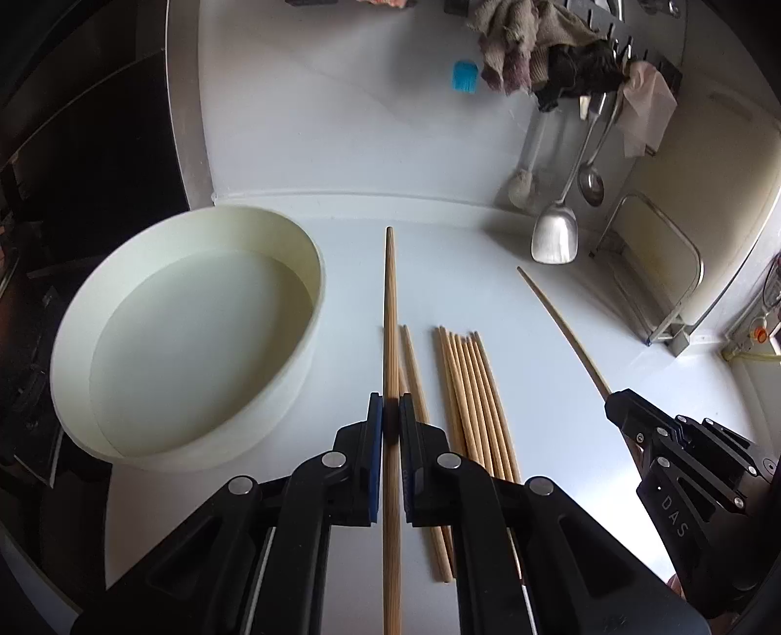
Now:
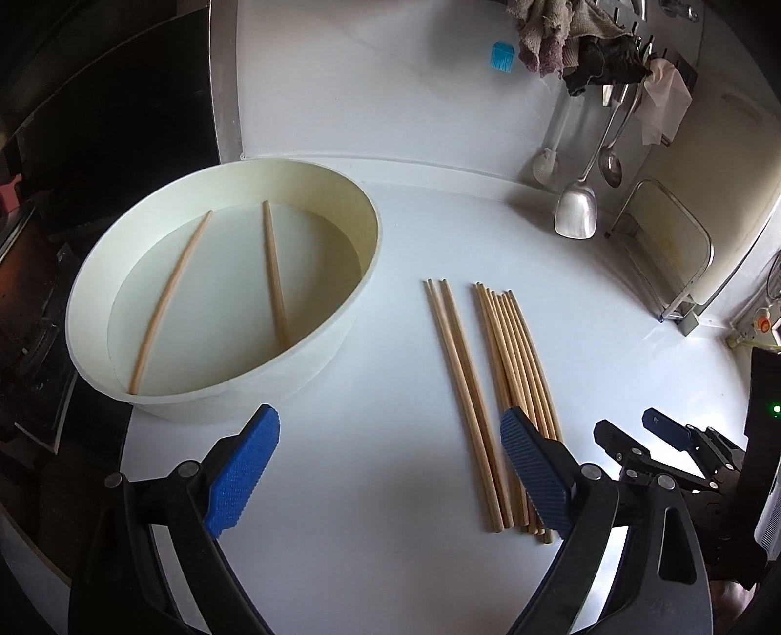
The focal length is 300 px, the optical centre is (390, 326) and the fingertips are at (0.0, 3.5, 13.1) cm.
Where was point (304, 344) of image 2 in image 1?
[258, 402]
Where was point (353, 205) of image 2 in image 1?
[305, 252]
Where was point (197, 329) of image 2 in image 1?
[168, 384]
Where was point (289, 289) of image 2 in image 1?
[248, 341]
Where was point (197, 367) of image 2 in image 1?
[170, 423]
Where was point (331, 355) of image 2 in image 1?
[283, 412]
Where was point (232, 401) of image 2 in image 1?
[200, 455]
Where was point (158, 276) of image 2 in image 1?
[132, 328]
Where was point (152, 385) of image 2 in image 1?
[130, 444]
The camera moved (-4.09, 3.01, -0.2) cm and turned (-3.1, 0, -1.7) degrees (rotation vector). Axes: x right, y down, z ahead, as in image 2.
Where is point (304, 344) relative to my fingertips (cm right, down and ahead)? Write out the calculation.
Same point in image 1: (258, 402)
Lens distortion: too large to triangulate
Estimated depth ≈ 14.6 cm
Right of the camera = (x - centre x) · depth / focal length = (304 - 390) · 14.6 / 300 = -4.2 cm
Down from the camera = (y - centre y) · depth / focal length = (344 - 326) · 14.6 / 300 = 0.9 cm
From the fingertips = (right, down, depth) - fingertips = (-4.2, 0.9, 14.6) - (0.0, 3.5, 13.1) = (-4.2, -2.6, 1.5) cm
Between the fingers? no
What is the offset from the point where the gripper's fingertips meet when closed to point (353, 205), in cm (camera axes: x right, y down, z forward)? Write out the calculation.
Same point in image 1: (305, 252)
Lens distortion: small
Without the rotation = (305, 252) rotated by (3.1, 0, 1.7) degrees = (306, 232)
Disparity in x = 306 - 353 = -47 px
Pixels from centre = 306 - 390 = -84 px
Depth = (focal length · move right - pixels from centre · move ahead) / disparity = (300 · (-4.09) - (-84) · (-0.2)) / (-47) = (-1227 - 16.8) / (-47) = -1243.8 / (-47) = 26.5 cm
Right of the camera ≈ -3.5 cm
Down from the camera ≈ -11.4 cm
From the fingertips = (right, down, depth) - fingertips = (-3.5, -11.4, 26.5) - (0.0, 3.5, 13.1) = (-3.5, -14.9, 13.4) cm
Between the fingers? no
